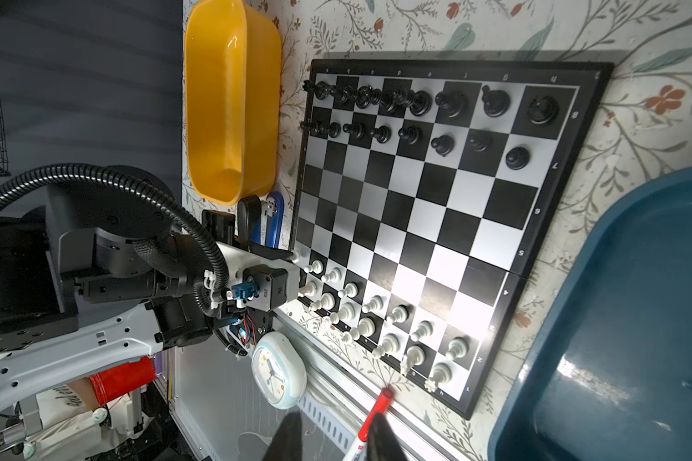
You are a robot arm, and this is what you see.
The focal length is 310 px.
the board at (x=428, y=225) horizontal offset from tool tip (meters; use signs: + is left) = -0.09
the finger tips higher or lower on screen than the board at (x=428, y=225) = lower
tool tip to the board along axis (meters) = 0.21
